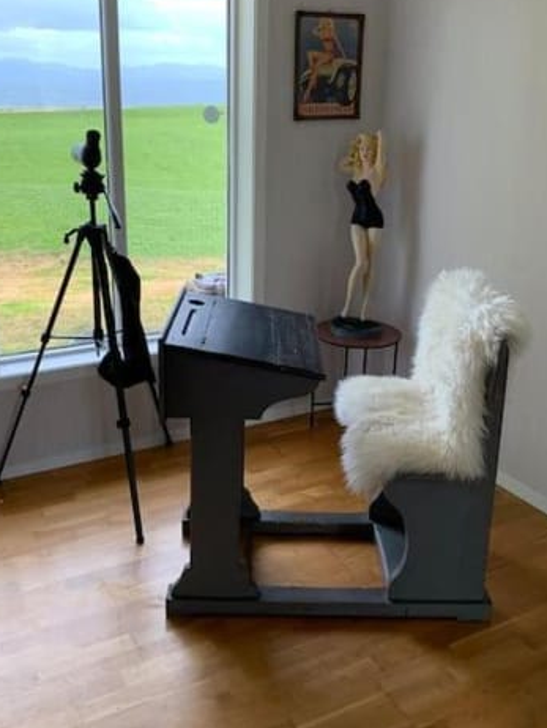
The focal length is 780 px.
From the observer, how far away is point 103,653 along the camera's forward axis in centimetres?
226

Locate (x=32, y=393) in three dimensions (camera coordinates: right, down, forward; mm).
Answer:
(-990, 118, 3203)

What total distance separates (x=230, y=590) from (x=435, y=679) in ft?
2.13

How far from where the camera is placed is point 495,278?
10.3 feet

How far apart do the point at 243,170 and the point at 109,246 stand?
950mm

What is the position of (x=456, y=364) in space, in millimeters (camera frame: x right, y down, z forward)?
(540, 2, 2289)

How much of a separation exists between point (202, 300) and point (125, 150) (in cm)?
101

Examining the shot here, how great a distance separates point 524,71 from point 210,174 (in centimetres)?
140

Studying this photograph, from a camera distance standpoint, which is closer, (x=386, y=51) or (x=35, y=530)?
(x=35, y=530)

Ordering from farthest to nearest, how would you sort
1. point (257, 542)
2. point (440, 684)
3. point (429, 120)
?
1. point (429, 120)
2. point (257, 542)
3. point (440, 684)

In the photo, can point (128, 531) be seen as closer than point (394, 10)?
Yes

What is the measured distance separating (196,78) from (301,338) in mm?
1491

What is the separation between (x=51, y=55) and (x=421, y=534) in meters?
2.26

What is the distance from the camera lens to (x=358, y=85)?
3.53 metres

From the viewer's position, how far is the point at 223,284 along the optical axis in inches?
144

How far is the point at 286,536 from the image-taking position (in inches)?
112

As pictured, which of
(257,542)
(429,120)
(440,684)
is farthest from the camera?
(429,120)

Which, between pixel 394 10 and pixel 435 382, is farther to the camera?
pixel 394 10

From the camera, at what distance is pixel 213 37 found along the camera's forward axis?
3307mm

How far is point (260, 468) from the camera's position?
132 inches

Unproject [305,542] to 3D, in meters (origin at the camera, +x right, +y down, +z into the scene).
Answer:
(0.11, 0.64, 2.81)

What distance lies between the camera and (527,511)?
306cm

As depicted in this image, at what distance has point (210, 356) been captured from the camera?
217 centimetres
